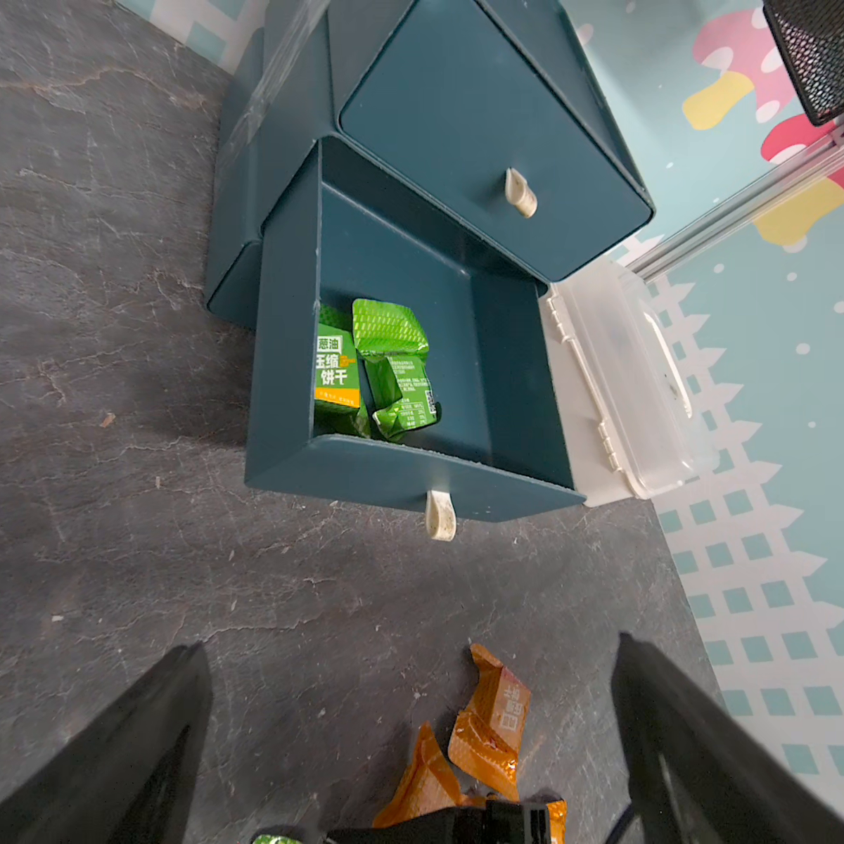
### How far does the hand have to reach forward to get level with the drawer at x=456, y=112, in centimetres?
18.2cm

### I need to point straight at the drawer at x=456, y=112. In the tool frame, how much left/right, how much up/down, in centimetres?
Right by 2.4cm, then up by 10.4cm

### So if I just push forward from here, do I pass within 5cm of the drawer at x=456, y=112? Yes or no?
No

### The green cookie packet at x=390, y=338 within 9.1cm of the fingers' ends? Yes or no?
No

